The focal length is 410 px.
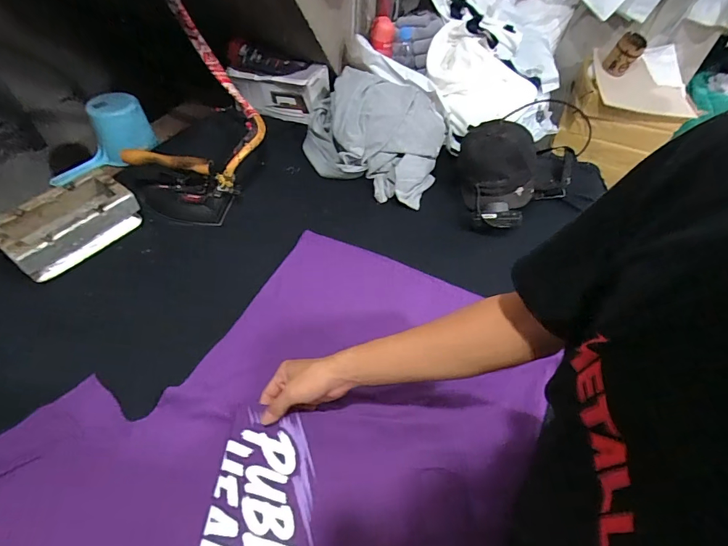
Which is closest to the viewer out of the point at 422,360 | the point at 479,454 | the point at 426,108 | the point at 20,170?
the point at 422,360

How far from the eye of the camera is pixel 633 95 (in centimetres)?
124.9

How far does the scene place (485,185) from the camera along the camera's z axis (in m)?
0.85

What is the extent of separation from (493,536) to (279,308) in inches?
17.95

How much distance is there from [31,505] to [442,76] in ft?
3.61

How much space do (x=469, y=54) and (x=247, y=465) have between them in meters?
0.99

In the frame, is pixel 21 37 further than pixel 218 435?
Yes

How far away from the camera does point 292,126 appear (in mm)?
1066

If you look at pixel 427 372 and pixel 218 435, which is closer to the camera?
pixel 427 372

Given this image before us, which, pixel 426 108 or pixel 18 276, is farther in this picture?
pixel 426 108

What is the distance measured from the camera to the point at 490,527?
53.6cm

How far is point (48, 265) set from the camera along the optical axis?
74.1cm

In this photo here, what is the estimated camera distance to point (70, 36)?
3.138ft

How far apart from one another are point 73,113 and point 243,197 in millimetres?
774

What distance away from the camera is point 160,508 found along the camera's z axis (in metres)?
0.52

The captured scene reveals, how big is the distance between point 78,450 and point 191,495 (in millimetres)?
182

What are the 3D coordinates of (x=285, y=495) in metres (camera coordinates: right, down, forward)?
(-0.098, 0.281, 0.535)

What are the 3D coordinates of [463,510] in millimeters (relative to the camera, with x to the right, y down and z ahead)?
(131, 310, 547)

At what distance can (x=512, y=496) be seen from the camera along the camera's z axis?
0.55 m

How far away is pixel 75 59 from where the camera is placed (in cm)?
103.9

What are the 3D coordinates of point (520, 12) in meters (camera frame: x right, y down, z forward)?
(0.499, -0.832, 1.243)

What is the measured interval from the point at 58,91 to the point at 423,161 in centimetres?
105.9

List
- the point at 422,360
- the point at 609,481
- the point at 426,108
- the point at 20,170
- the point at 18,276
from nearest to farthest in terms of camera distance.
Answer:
the point at 609,481 < the point at 422,360 < the point at 18,276 < the point at 426,108 < the point at 20,170
